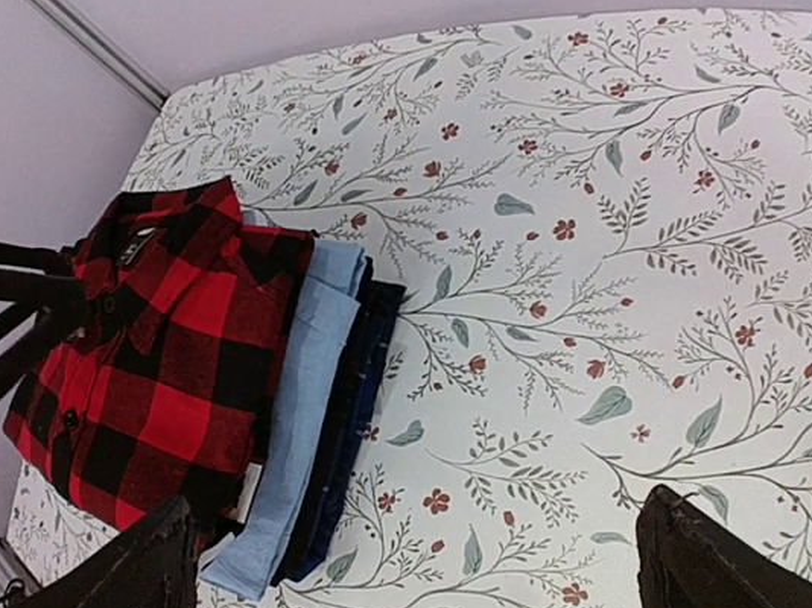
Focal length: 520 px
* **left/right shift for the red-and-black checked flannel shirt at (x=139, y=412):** Left: 16.3 cm.
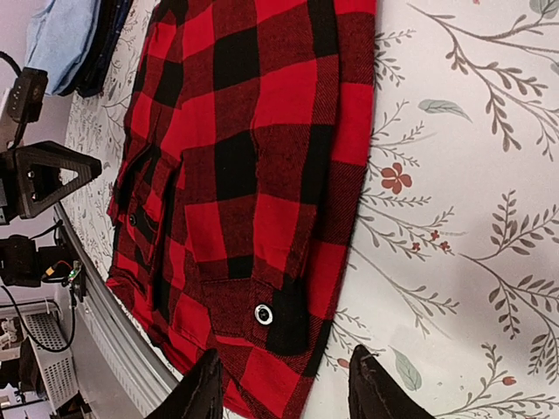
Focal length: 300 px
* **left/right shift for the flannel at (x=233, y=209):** Left: 2.9 cm.
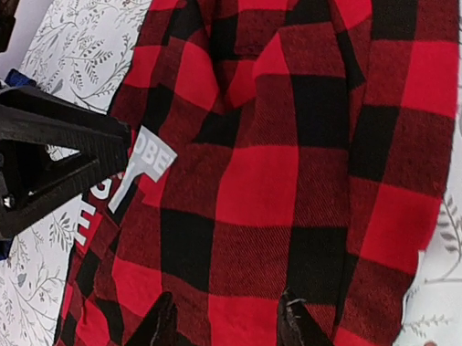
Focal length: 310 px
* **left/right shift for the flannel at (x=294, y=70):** Right: 3.7 cm.
